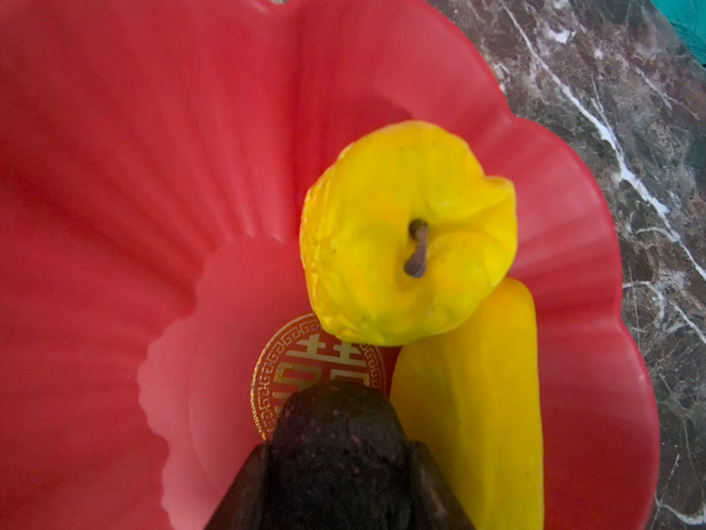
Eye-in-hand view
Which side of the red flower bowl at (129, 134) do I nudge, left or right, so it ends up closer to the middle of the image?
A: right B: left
B: left
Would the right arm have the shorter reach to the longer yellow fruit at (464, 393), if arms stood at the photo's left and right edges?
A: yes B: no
A: yes
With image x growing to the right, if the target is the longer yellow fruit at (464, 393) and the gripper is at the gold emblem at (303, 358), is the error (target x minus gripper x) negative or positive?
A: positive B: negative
A: positive
